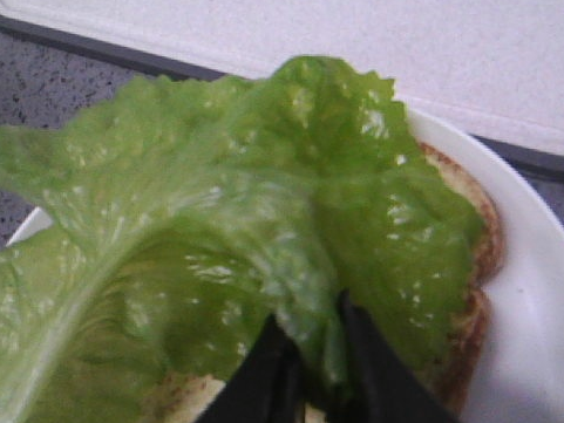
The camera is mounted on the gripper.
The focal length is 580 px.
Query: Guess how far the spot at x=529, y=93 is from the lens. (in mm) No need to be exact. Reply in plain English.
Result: I'd say 192 mm.
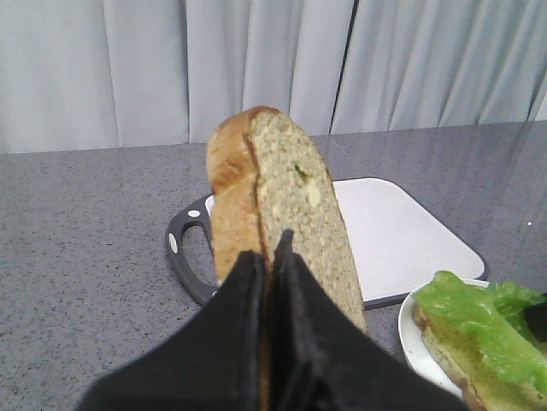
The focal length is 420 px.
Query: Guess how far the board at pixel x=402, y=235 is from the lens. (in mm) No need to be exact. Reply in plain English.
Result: I'd say 539 mm.
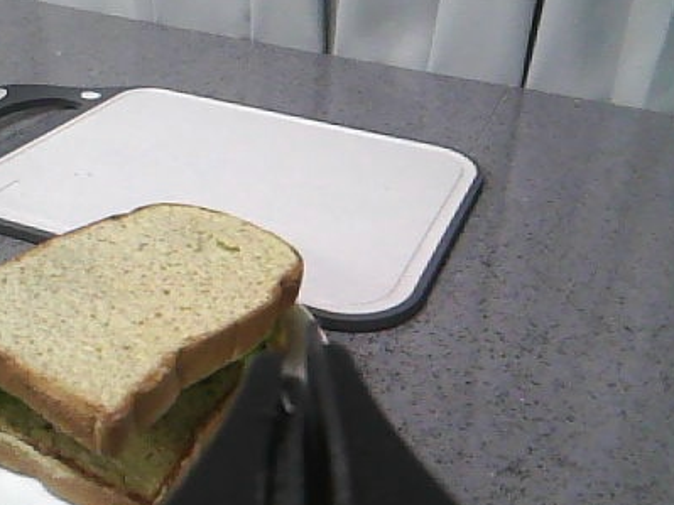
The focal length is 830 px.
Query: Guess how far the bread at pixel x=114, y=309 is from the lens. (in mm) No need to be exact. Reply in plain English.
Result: I'd say 330 mm.
